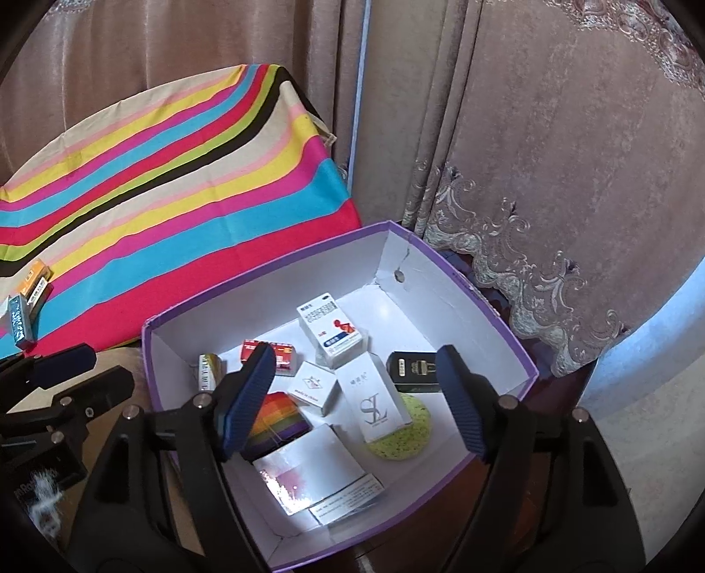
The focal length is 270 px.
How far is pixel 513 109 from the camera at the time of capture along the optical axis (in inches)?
22.50

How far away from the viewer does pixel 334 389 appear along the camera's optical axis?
0.866 feet

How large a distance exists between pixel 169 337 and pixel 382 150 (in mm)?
835

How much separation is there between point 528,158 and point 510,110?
0.150 metres

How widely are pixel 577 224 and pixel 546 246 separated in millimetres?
139

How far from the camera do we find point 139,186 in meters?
0.363

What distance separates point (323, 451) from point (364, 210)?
2.964ft

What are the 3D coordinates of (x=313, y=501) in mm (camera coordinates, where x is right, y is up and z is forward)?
(-39, -213, 189)

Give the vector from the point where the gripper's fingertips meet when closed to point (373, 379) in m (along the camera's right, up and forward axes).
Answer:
(0.016, -0.062, 0.119)

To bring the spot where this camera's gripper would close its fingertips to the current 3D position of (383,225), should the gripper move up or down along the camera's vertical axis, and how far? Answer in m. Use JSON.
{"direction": "up", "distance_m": 0.097}

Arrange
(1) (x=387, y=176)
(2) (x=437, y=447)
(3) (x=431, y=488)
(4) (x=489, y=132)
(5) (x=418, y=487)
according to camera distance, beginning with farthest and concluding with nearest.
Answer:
(1) (x=387, y=176) > (4) (x=489, y=132) > (2) (x=437, y=447) > (5) (x=418, y=487) > (3) (x=431, y=488)

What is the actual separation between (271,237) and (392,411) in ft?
0.737

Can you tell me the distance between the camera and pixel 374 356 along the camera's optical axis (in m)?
0.265

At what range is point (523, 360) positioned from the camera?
220 mm

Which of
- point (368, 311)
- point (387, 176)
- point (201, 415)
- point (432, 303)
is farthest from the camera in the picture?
point (387, 176)

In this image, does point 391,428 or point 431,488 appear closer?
point 431,488

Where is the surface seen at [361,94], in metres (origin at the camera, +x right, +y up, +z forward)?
(0.017, 0.506, 0.633)

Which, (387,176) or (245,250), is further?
(387,176)

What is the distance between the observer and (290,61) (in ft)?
1.585

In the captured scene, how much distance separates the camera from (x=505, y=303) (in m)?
1.027

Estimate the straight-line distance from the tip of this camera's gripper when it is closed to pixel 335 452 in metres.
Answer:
0.165

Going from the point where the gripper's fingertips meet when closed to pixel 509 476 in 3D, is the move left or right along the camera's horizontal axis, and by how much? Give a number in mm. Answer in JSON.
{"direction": "right", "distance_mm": 36}

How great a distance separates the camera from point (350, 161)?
2.523ft

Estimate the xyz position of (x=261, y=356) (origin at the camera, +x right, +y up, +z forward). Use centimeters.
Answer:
(-3.8, -3.2, 10.3)

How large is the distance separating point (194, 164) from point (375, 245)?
0.364 m

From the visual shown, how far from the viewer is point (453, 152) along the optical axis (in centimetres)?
79.1

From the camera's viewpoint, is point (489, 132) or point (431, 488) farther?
point (489, 132)
